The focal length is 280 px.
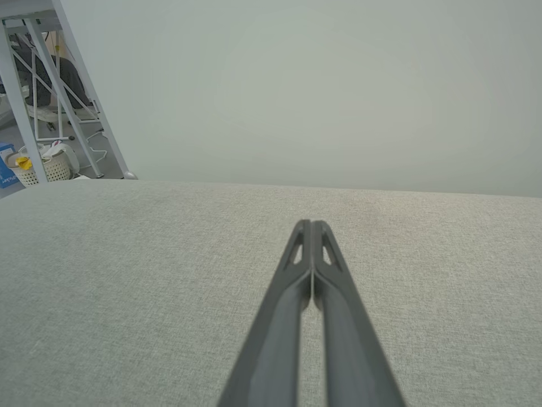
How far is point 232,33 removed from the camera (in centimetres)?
48.9

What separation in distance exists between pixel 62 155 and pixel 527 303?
1.592 meters

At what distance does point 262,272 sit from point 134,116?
0.522 meters

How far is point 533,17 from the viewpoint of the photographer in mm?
341

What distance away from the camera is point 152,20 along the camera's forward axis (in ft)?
1.709

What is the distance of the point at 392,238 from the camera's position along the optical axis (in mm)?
305

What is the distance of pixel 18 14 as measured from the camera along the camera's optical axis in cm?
79.8

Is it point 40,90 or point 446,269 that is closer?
point 446,269

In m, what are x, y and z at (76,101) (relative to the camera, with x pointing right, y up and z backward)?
(-1.396, 0.735, -2.113)

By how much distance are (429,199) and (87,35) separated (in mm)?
704

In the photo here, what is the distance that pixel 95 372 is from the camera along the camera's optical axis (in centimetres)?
22.1

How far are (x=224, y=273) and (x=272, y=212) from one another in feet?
0.375

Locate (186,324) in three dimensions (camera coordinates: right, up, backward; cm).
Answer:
(-7.1, -10.3, -24.5)

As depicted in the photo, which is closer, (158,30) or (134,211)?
(134,211)

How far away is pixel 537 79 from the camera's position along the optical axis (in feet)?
1.232

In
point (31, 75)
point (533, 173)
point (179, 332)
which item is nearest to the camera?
point (179, 332)

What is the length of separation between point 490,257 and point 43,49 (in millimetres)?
1477

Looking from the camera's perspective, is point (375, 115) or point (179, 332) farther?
point (375, 115)

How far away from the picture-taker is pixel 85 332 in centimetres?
25.2

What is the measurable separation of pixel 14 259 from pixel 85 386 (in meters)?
0.228

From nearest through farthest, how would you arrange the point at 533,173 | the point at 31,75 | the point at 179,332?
the point at 179,332 < the point at 533,173 < the point at 31,75

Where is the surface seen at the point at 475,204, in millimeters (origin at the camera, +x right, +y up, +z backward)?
(274, -1, -343)

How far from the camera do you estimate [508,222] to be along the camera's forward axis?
1.007 ft
